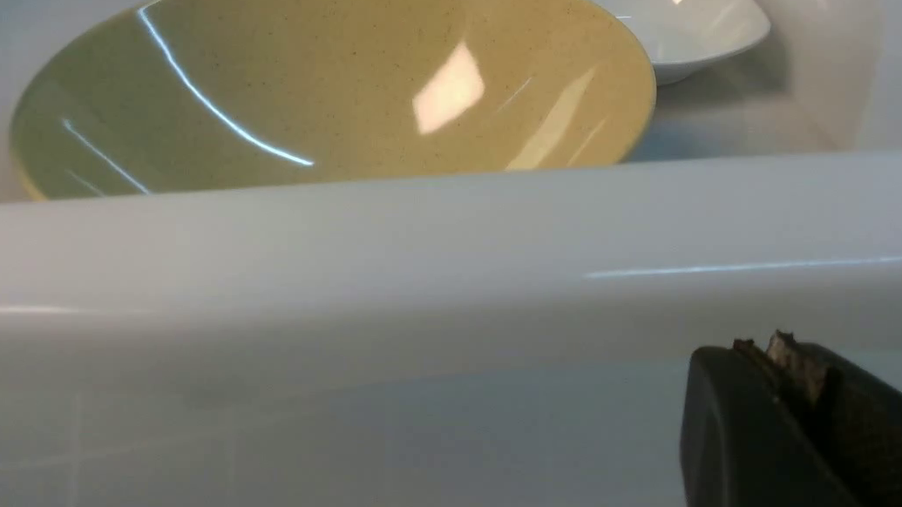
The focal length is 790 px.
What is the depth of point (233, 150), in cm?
34.9
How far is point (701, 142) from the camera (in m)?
0.41
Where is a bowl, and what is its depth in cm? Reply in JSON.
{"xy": [332, 83], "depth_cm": 38.5}
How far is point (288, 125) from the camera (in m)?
0.37
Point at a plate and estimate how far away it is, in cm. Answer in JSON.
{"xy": [663, 12], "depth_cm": 49.9}
